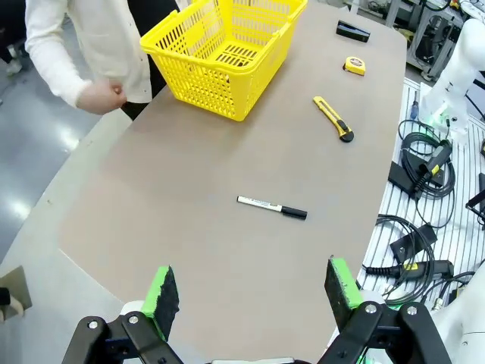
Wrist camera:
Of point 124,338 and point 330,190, point 330,190 is lower.
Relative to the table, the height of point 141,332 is 394 millimetres.
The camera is 492 millimetres above the table.
